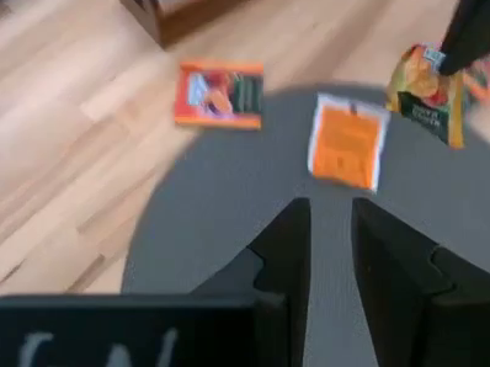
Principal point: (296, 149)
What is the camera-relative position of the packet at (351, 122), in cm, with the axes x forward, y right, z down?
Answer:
(36.8, 5.1, -2.4)
